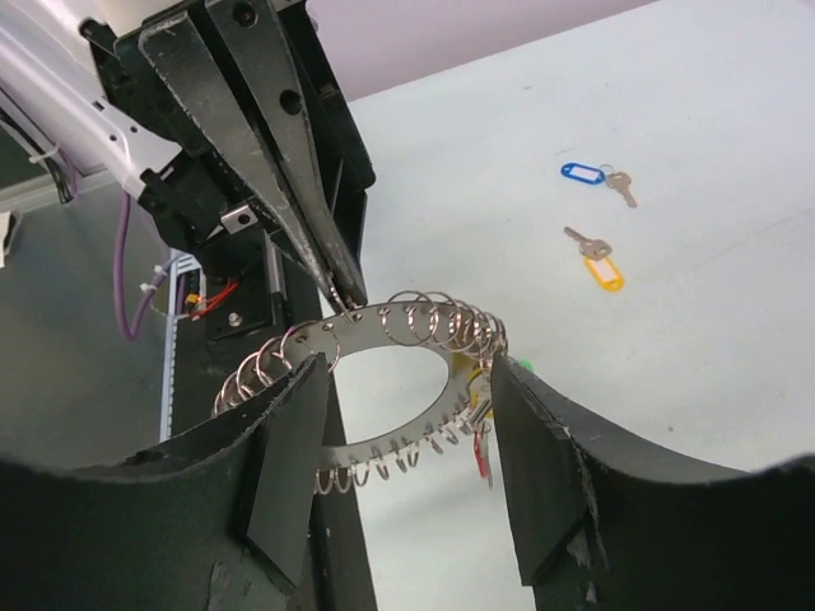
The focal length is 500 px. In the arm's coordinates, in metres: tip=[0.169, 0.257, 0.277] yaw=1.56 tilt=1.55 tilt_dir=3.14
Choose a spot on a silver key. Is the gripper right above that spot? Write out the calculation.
Silver key: at (592, 248)
Where the gripper would land: (478, 553)
Error right in the image: about 0.131 m
Error up in the image: about 0.263 m
Image right, in the arm's axes = (cos(yaw), sin(yaw)) = (cos(1.56), sin(1.56)) = (0.011, 1.000)
Image up, in the arm's axes = (-sin(yaw), cos(yaw)) = (-1.000, 0.011)
Move = error right * image right + error up * image up = 0.131 * (0.011, 1.000) + 0.263 * (-1.000, 0.011) = (-0.262, 0.134) m
New position = tip + move = (0.169, 0.257) + (-0.262, 0.134) = (-0.093, 0.391) m
Distance to move = sqrt((-0.262)^2 + 0.134^2) = 0.294 m
Lined up (within 0.02 m)? 0.294 >= 0.02, so no
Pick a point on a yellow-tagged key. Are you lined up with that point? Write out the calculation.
Yellow-tagged key: at (604, 270)
Where the gripper would land: (478, 553)
Error right in the image: about 0.136 m
Error up in the image: about 0.236 m
Image right, in the arm's axes = (cos(yaw), sin(yaw)) = (cos(1.56), sin(1.56)) = (0.011, 1.000)
Image up, in the arm's axes = (-sin(yaw), cos(yaw)) = (-1.000, 0.011)
Move = error right * image right + error up * image up = 0.136 * (0.011, 1.000) + 0.236 * (-1.000, 0.011) = (-0.235, 0.139) m
New position = tip + move = (0.169, 0.257) + (-0.235, 0.139) = (-0.066, 0.396) m
Distance to move = sqrt((-0.235)^2 + 0.139^2) = 0.273 m
Lined up (within 0.02 m)? 0.273 >= 0.02, so no
